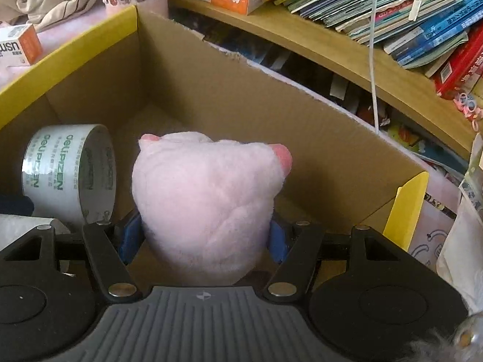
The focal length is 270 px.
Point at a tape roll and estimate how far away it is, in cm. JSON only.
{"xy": [68, 173], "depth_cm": 15.4}
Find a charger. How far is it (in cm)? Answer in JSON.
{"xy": [6, 231], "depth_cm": 11.2}
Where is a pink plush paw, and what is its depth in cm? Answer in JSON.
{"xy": [207, 195], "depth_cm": 10.4}
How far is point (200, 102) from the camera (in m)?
0.22
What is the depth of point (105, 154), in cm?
20.8
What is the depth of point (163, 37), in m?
0.20
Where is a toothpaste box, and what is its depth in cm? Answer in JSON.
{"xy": [4, 45], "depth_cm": 30.7}
